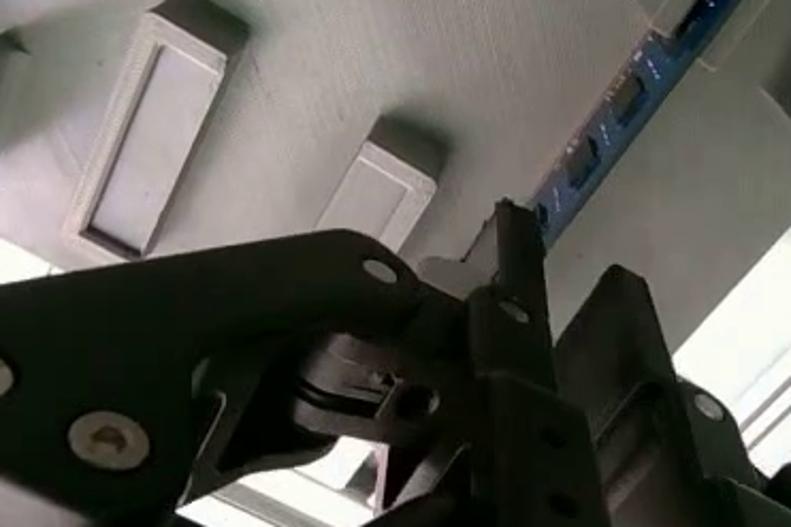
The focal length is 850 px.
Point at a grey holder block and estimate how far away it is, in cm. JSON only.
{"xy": [188, 43], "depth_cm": 16.0}
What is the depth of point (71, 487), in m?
0.067
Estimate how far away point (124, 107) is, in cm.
16.6
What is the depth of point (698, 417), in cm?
12.4
